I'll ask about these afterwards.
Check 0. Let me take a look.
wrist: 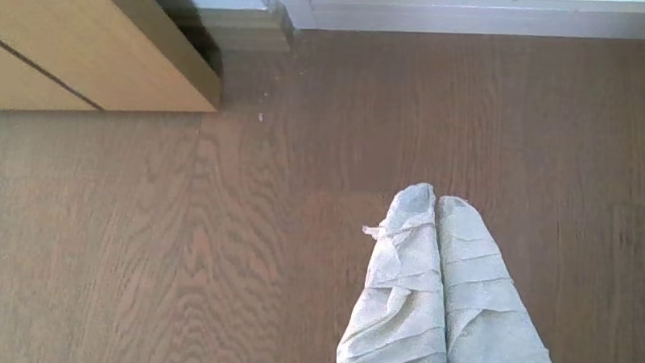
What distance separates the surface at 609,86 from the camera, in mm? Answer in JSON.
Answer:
{"result_mm": 629}
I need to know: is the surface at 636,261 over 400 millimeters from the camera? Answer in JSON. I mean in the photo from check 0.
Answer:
{"result": true}
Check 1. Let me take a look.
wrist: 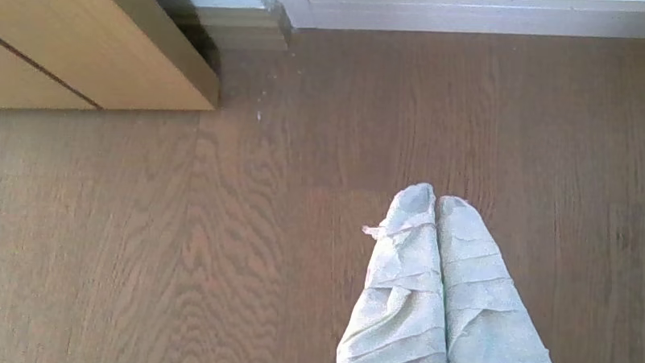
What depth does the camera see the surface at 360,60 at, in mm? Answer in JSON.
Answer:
{"result_mm": 693}
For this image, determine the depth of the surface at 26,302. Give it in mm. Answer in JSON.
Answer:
{"result_mm": 680}
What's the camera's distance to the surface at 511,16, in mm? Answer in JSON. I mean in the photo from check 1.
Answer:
{"result_mm": 641}
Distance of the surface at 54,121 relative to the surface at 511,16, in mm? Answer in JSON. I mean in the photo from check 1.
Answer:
{"result_mm": 607}
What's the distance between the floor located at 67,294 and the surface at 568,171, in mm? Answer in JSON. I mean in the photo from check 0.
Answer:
{"result_mm": 639}
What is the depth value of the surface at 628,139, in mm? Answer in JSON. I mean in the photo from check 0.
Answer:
{"result_mm": 608}
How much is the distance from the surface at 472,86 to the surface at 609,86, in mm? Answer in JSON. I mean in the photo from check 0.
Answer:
{"result_mm": 173}
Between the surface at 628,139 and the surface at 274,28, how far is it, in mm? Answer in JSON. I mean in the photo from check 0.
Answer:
{"result_mm": 456}
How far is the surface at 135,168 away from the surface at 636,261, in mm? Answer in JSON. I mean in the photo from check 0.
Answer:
{"result_mm": 630}
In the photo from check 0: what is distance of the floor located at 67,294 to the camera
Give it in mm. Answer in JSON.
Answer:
{"result_mm": 673}
